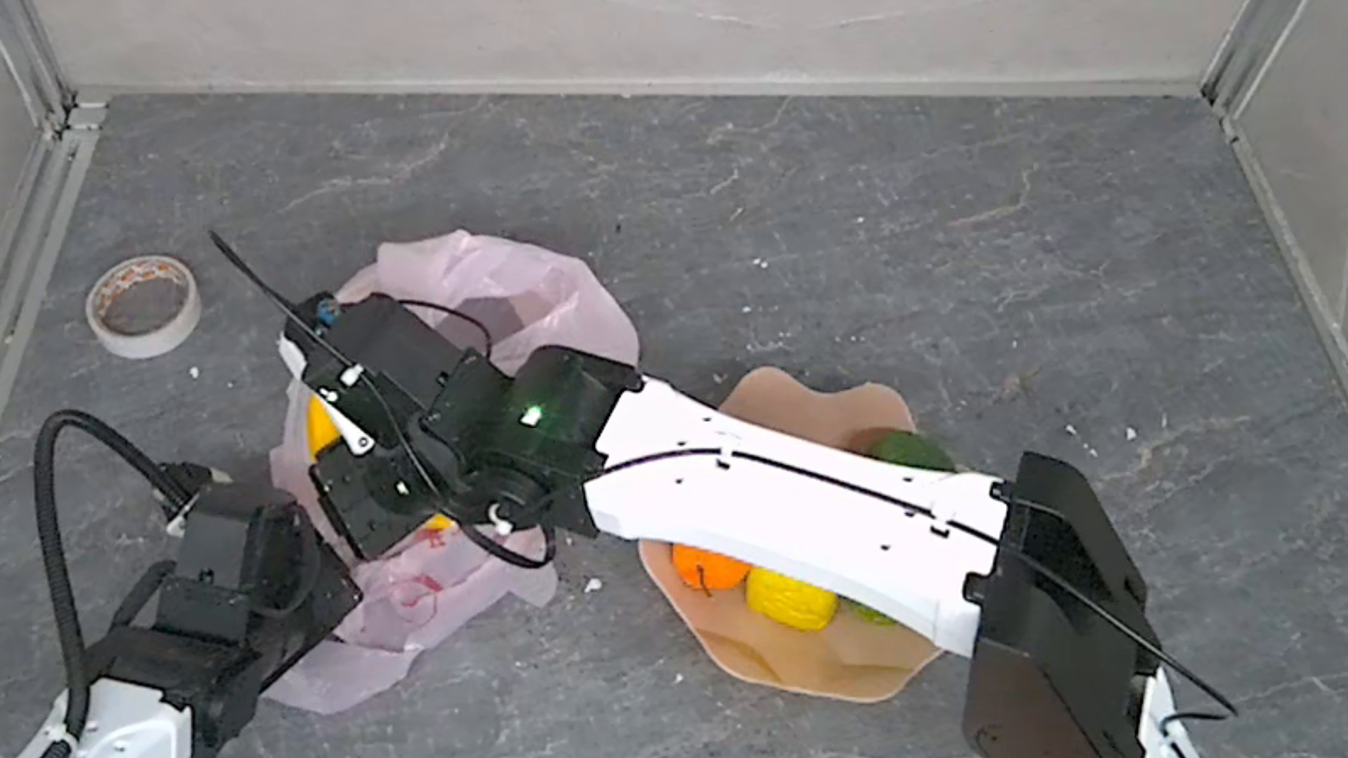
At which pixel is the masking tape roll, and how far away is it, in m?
(119, 269), 1.073 m
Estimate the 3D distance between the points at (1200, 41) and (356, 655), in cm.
97.9
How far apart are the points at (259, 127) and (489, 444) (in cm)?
70.6
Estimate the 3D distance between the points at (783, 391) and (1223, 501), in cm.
35.5
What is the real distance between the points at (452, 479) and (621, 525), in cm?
8.5
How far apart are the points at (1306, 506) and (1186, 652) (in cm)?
17.0
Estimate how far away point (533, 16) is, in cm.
118.9
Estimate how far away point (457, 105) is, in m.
1.218
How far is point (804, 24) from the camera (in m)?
1.208
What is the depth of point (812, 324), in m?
1.060
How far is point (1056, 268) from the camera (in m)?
1.098
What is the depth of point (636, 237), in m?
1.118
